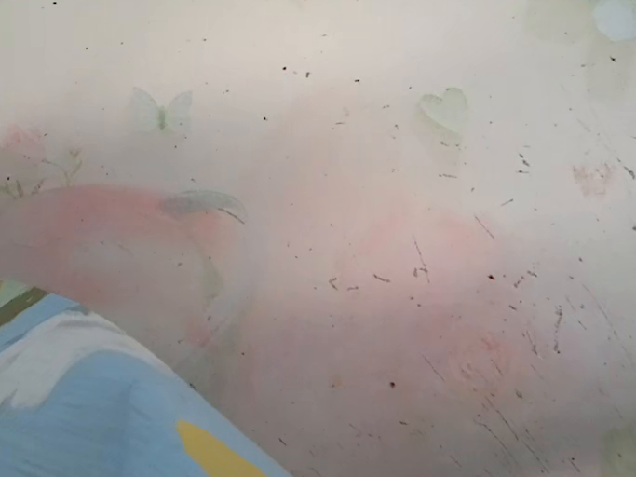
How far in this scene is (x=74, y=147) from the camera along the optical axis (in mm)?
378

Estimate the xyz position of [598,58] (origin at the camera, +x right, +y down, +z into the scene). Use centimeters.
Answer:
(18.7, -12.2, 53.5)

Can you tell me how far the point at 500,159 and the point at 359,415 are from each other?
7.58 inches

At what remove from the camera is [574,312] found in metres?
0.458

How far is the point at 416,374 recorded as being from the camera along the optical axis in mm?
411

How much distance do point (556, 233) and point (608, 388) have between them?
90mm

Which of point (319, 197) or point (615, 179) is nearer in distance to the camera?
point (319, 197)

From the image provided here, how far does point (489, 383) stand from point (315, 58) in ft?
0.728

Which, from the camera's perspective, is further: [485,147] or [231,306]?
[485,147]

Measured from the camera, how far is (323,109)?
1.472 feet

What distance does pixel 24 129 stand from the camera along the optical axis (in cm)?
37.0

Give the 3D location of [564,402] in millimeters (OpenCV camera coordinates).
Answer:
(133, 88, 438)

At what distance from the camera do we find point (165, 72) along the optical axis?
0.417m

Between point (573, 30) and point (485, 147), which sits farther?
point (573, 30)

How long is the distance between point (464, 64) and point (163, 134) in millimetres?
224

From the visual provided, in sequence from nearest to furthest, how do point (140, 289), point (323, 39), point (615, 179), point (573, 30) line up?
point (140, 289) < point (323, 39) < point (615, 179) < point (573, 30)

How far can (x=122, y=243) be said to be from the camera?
37.2 centimetres

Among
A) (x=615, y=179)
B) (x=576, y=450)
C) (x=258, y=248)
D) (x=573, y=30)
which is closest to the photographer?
(x=258, y=248)

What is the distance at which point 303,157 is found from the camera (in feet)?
1.416

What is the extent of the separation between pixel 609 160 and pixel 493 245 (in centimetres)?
10.9

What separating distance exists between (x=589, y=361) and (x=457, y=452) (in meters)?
0.102

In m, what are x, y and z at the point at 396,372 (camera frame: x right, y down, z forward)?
(0.039, 0.074, 0.407)

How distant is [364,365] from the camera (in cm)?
40.1
